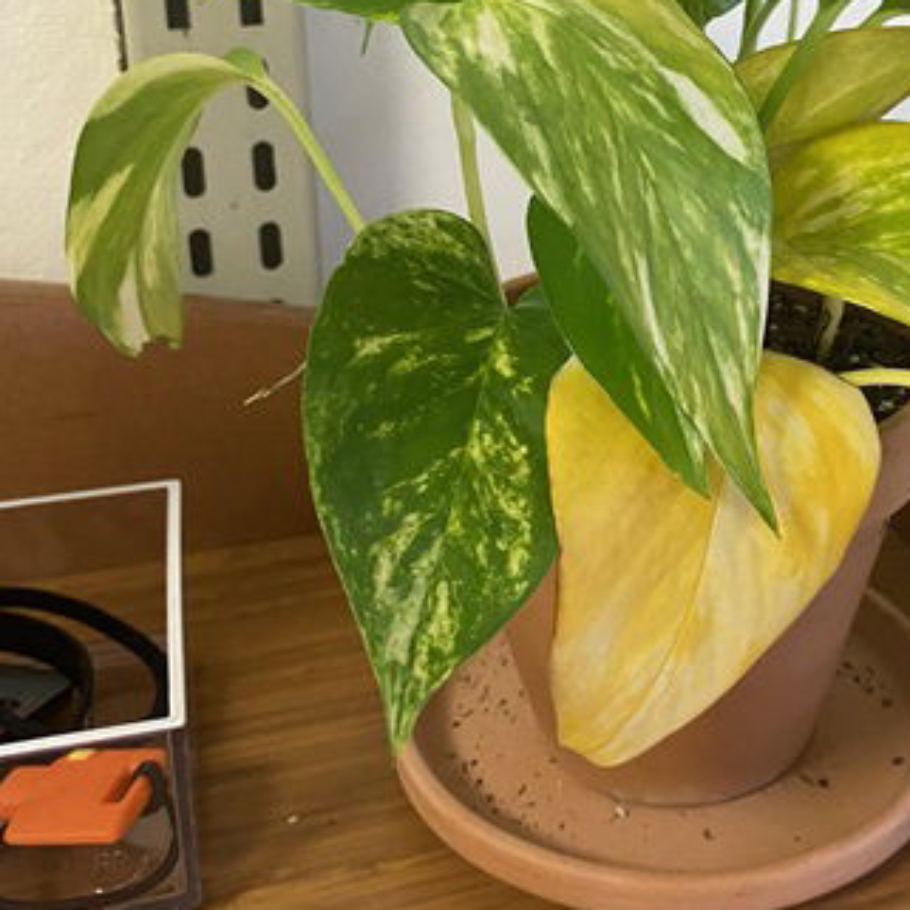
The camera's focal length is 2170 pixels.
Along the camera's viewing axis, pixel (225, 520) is 708 millimeters out.
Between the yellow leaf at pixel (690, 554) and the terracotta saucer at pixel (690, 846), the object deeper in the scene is the terracotta saucer.
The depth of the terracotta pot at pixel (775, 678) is 535 millimeters.
